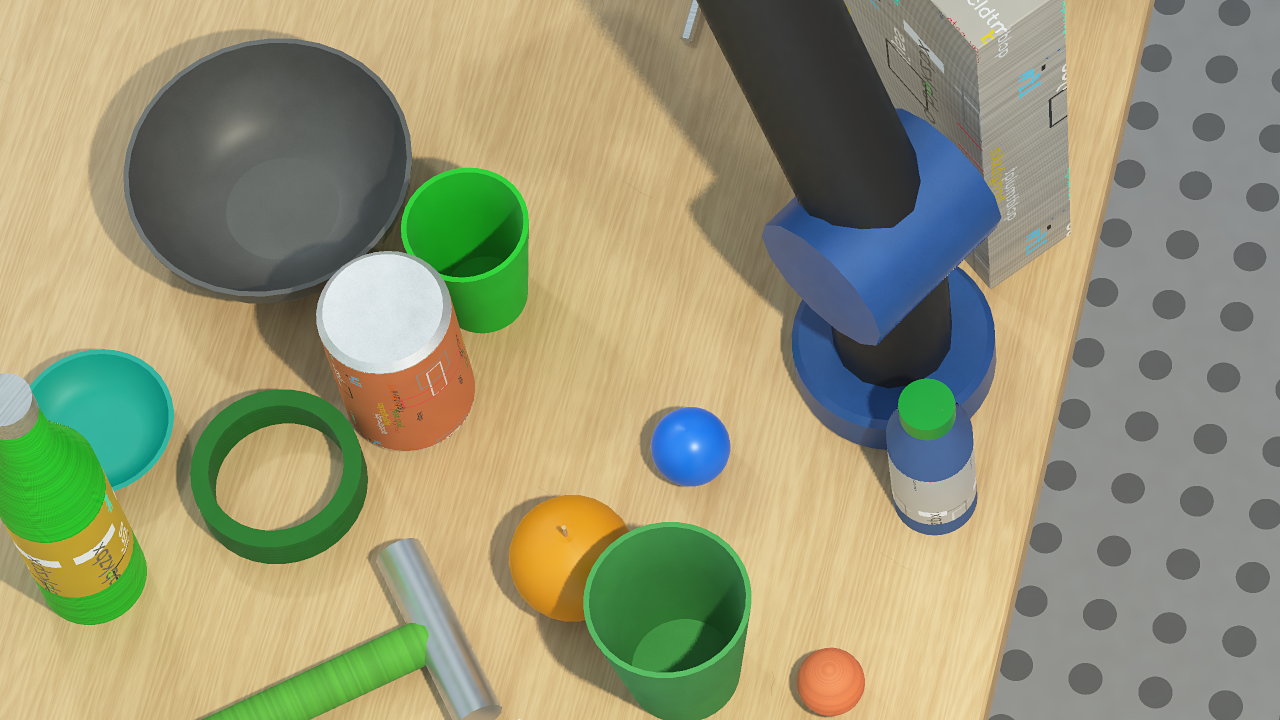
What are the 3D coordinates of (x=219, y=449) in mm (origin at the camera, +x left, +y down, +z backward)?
(235, 50, -2588)

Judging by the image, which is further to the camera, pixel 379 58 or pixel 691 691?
pixel 379 58

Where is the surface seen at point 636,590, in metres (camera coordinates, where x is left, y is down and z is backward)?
(0.002, 0.124, -2.489)

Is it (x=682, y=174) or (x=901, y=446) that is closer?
(x=901, y=446)

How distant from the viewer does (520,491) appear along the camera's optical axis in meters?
2.575

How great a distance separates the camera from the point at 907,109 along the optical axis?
2.527m

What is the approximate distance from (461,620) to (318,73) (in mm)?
340

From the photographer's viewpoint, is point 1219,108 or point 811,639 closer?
point 811,639

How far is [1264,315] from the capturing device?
3607mm

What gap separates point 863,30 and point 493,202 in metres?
0.235

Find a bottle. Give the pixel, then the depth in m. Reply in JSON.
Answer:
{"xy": [64, 514], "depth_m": 2.439}

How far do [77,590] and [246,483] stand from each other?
126 mm

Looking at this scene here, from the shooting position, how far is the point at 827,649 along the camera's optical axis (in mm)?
2484

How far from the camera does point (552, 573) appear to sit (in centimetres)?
248.8

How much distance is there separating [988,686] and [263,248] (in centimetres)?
49.3

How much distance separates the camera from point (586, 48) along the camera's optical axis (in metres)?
2.693

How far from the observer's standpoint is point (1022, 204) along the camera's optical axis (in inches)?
99.89

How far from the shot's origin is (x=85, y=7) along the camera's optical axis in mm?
2737
